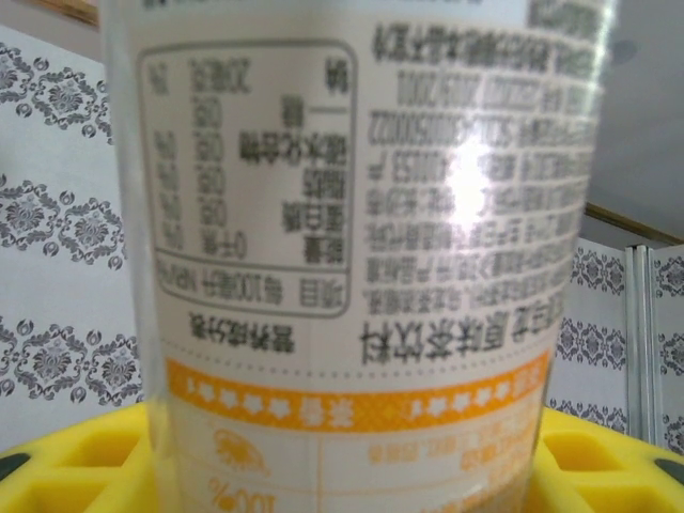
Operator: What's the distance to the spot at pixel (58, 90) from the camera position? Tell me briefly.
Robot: About 44.7cm from the camera.
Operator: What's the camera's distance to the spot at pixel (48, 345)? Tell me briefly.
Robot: Estimated at 40.5cm.
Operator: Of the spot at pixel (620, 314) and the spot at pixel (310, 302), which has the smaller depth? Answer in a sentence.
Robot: That's the spot at pixel (310, 302).
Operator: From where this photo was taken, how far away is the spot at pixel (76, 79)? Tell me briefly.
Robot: Depth: 45.7cm.
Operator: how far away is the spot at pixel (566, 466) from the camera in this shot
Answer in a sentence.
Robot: Its depth is about 7.2cm.
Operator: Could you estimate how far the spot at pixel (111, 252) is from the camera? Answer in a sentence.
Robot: I'd say 44.2cm.
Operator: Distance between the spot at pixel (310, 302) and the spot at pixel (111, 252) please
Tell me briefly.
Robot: Around 46.1cm, point to point.
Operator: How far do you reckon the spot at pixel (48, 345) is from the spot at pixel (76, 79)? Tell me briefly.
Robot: Around 28.7cm, point to point.
